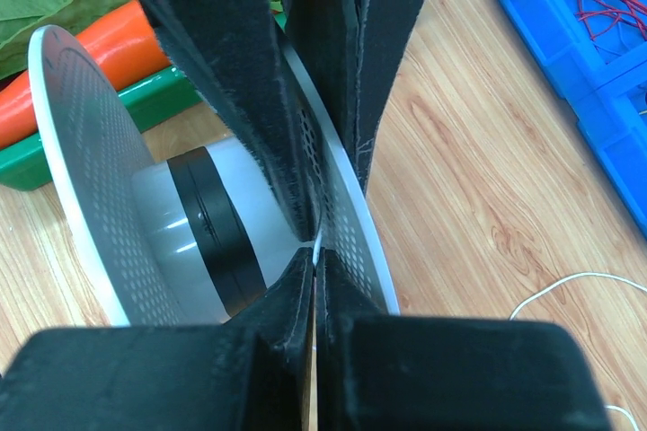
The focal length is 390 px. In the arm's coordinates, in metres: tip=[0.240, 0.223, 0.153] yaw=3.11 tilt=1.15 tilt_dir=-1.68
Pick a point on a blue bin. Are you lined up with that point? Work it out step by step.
Blue bin: at (620, 118)
Spot straight below the gripper: (277, 288)
Error right in the image ≈ 0.253 m
Error up in the image ≈ 0.124 m
Image right, in the arm's axes = (cos(yaw), sin(yaw)) = (cos(3.11), sin(3.11)) = (-1.000, 0.032)
Image up, in the arm's axes = (-sin(yaw), cos(yaw)) = (-0.032, -1.000)
Move = error right × image right + error up × image up = 0.253 × (-1.000, 0.032) + 0.124 × (-0.032, -1.000) = (-0.257, -0.116) m
Goal = tip + move = (0.240, 0.223) + (-0.257, -0.116) = (-0.017, 0.107) m
Distance to move = √((-0.257)² + (-0.116)²) = 0.282 m
Lined up (within 0.02 m)? 0.282 ≥ 0.02, so no
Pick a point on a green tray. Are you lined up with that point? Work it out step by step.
Green tray: at (27, 162)
Spot straight below the gripper: (277, 288)
Error right in the image ≈ -0.151 m
Error up in the image ≈ 0.066 m
Image right, in the arm's axes = (cos(yaw), sin(yaw)) = (cos(3.11), sin(3.11)) = (-1.000, 0.032)
Image up, in the arm's axes = (-sin(yaw), cos(yaw)) = (-0.032, -1.000)
Move = error right × image right + error up × image up = -0.151 × (-1.000, 0.032) + 0.066 × (-0.032, -1.000) = (0.149, -0.071) m
Goal = tip + move = (0.240, 0.223) + (0.149, -0.071) = (0.389, 0.152) m
Distance to move = √(0.149² + (-0.071)²) = 0.165 m
Lined up (within 0.02 m)? 0.165 ≥ 0.02, so no
